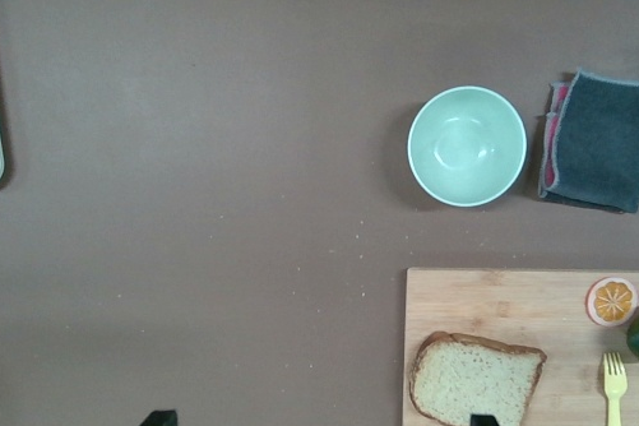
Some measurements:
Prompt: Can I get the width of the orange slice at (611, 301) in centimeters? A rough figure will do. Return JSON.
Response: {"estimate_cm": 6}

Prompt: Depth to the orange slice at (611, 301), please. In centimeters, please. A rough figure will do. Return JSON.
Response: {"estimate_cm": 55}

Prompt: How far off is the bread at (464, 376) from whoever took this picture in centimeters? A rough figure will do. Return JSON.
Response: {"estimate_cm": 56}

